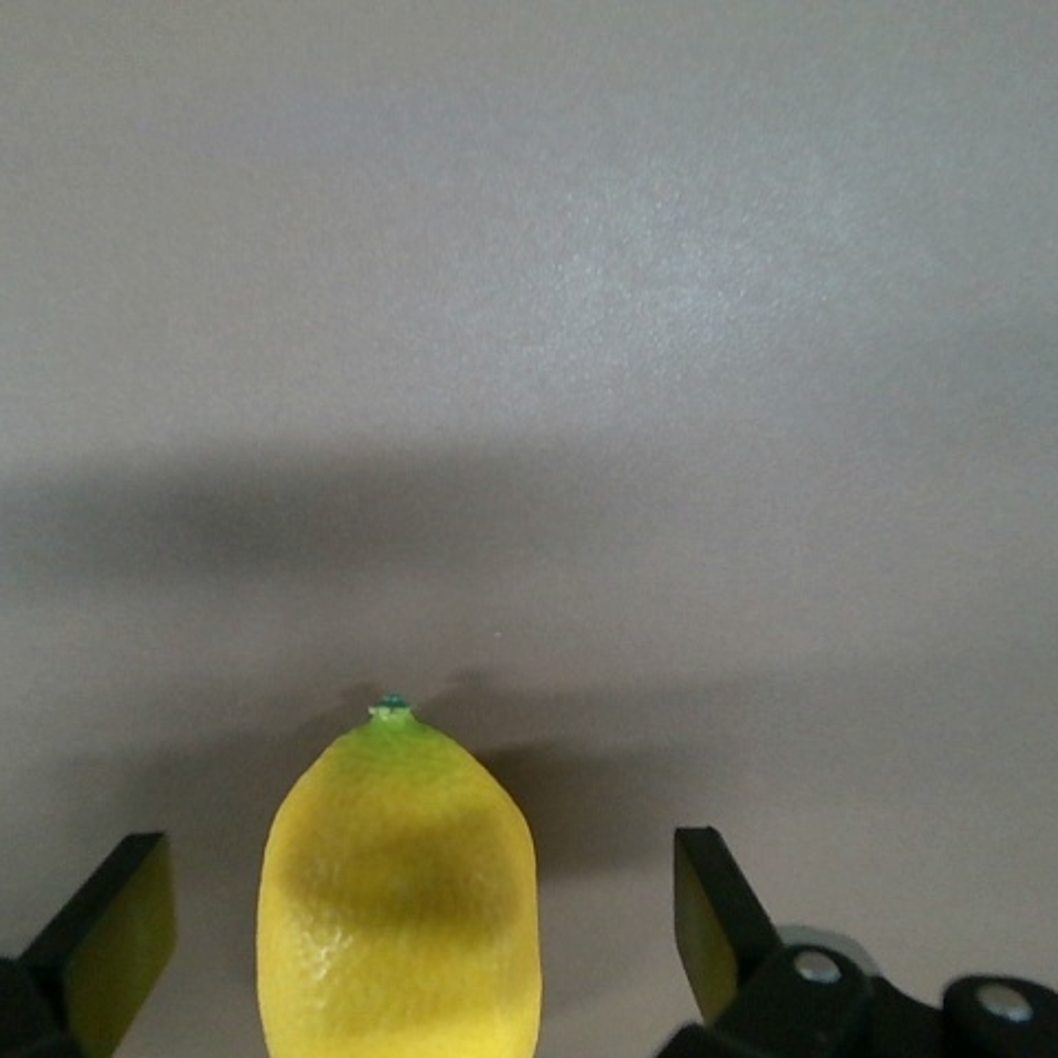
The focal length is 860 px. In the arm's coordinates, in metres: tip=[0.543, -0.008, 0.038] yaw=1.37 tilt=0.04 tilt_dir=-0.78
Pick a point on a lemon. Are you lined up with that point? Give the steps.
Lemon: pixel (395, 915)
Where the gripper would land: (425, 843)
Error right in the picture ≈ -0.005 m
Error up in the picture ≈ -0.007 m
Picture right, in the arm's axes = (cos(yaw), sin(yaw)) = (cos(1.37), sin(1.37)) = (0.199, 0.980)
Picture up, in the arm's axes = (-sin(yaw), cos(yaw)) = (-0.980, 0.199)
Move = error right × picture right + error up × picture up = -0.005 × (0.199, 0.980) + (-0.007) × (-0.980, 0.199) = (0.006, -0.006) m
Target = tip + move = (0.543, -0.008) + (0.006, -0.006) = (0.549, -0.014) m
Distance to move = √(0.006² + (-0.006)²) = 0.008 m
Lined up (within 0.02 m)? 0.008 < 0.02, so yes
